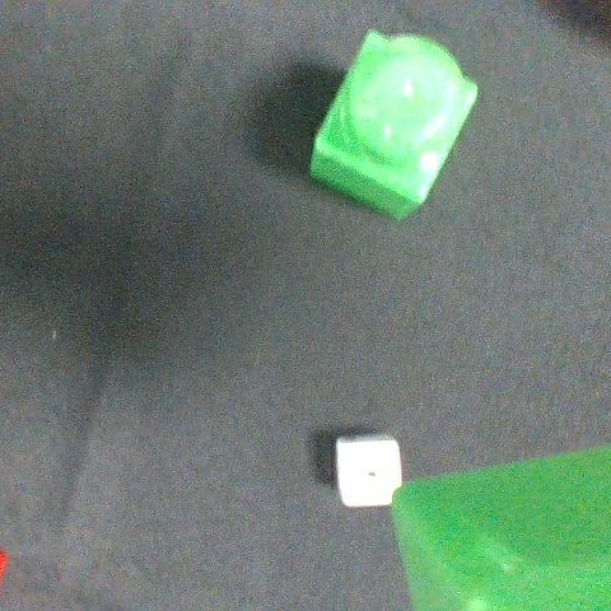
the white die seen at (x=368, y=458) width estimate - 0.02 m
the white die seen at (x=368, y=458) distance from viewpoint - 0.22 m
